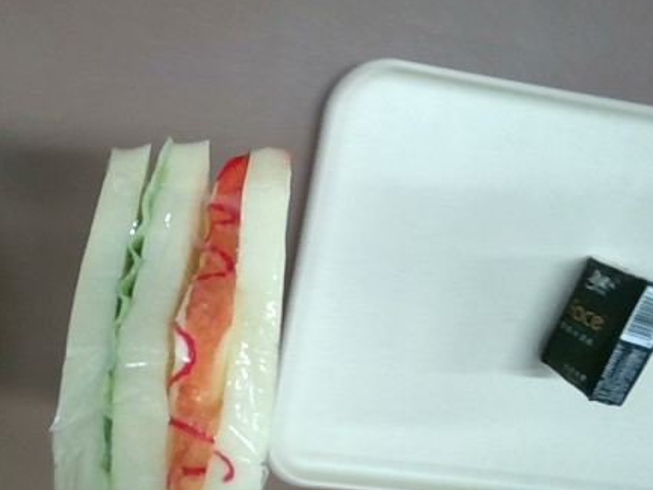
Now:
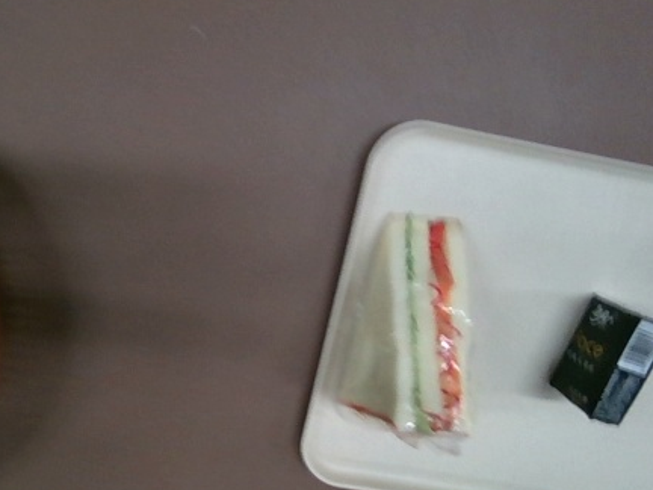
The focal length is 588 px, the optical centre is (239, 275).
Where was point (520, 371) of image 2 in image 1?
[508, 347]
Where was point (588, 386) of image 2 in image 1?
[587, 363]
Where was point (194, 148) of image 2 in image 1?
[120, 102]
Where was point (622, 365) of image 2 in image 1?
[625, 338]
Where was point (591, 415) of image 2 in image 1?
[591, 396]
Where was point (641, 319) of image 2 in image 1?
[647, 285]
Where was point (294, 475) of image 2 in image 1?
hidden
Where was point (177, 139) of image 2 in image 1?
[99, 91]
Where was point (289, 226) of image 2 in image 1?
hidden
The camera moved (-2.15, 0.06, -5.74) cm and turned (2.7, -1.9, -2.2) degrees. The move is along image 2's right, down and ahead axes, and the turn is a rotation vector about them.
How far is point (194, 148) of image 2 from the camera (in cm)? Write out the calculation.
In image 1: (120, 102)
Lens distortion: small
With the camera's turn undone = (120, 102) rotated by (-2.7, 1.9, 2.2) degrees = (148, 129)
Disparity in x = 148 - 194 = -46 px
Pixels from centre = 148 - 239 = -91 px
Depth = (focal length · move right - pixels from centre · move ahead) / disparity = (588 · (-2.15) - (-91) · (-5.74)) / (-46) = (-1264.2 - 522.34) / (-46) = -1786.54 / (-46) = 38.8 cm
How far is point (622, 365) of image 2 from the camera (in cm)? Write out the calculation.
In image 1: (625, 338)
Lens distortion: small
With the camera's turn undone = (625, 338) rotated by (-2.7, 1.9, 2.2) degrees = (653, 384)
Disparity in x = 653 - 622 = 31 px
Pixels from centre = 653 - 239 = 414 px
Depth = (focal length · move right - pixels from centre · move ahead) / disparity = (588 · (-2.15) - 414 · (-5.74)) / 31 = (-1264.2 - (-2376.36)) / 31 = 1112.16 / 31 = 35.9 cm
